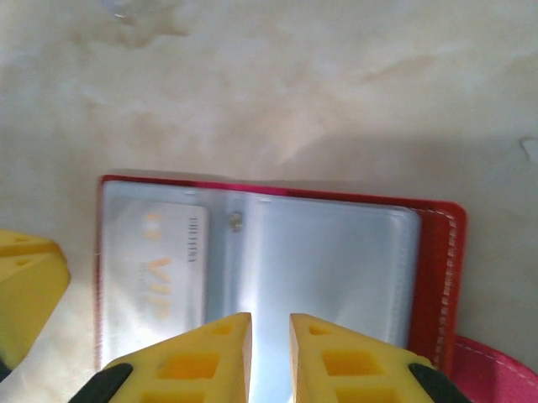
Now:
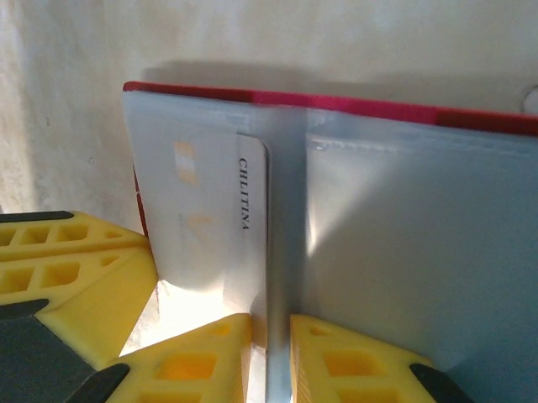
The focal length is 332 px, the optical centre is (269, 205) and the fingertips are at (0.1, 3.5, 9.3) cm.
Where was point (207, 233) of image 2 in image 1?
[165, 271]
